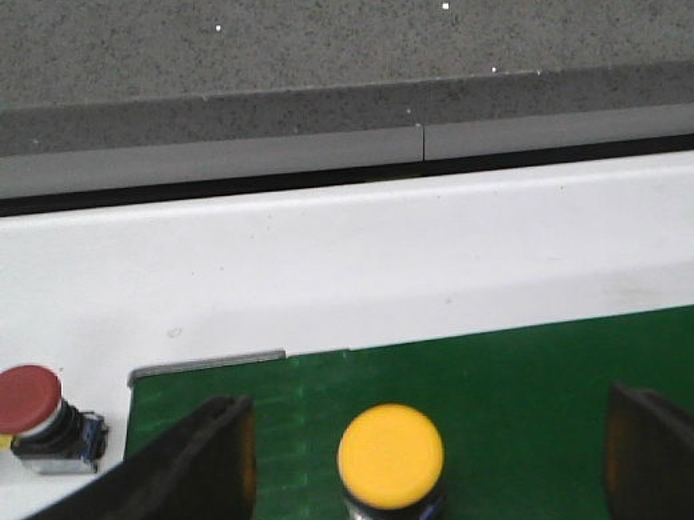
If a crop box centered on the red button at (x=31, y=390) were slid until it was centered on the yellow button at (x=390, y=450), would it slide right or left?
Right.

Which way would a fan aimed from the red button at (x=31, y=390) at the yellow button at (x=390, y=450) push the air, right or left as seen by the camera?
Right.

